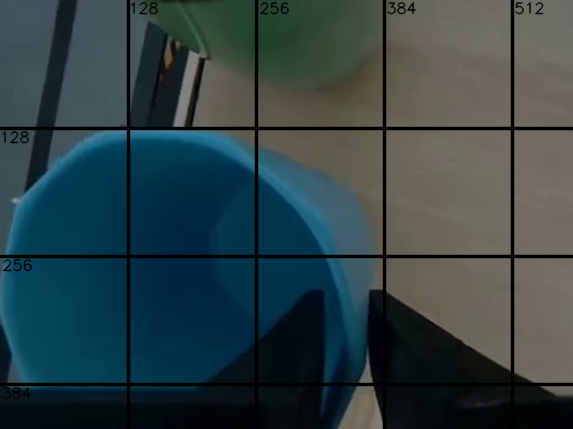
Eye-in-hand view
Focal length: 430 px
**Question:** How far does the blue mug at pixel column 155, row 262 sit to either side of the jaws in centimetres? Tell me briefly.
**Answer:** Probably 6.3 cm to the left.

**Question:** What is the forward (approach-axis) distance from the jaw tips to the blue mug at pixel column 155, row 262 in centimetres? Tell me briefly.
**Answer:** 3.2 cm from the fingertips.

